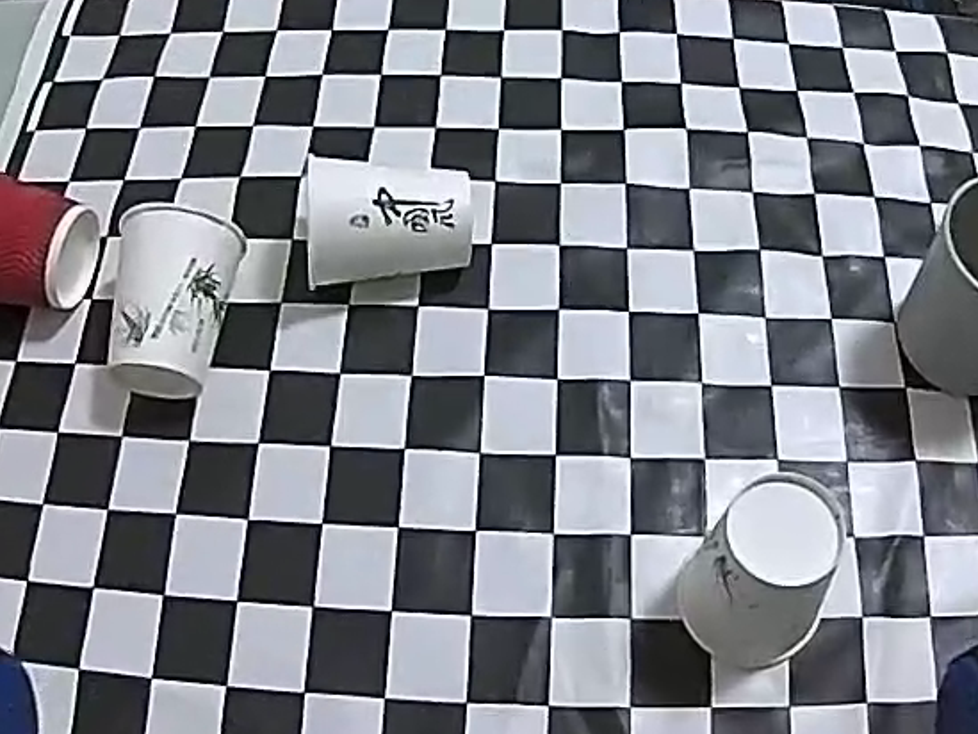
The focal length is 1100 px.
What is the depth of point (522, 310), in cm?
59.0
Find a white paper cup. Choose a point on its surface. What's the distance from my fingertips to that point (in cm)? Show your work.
Where the fingertips would meet: at (475, 609), depth ≈ 13.1 cm
White paper cup: at (179, 259), depth ≈ 54.1 cm
Ahead = object depth - fingertip depth = 54.1 - 13.1 = 41.0 cm
Right of the fingertips ≈ -15.2 cm
Down from the fingertips ≈ -6.8 cm
Distance = sqrt(ahead^2 + right^2 + down^2) = sqrt(41.0^2 + (-15.2)^2 + (-6.8)^2) = 44.3 cm
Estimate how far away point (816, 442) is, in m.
0.544
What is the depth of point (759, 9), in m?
0.704
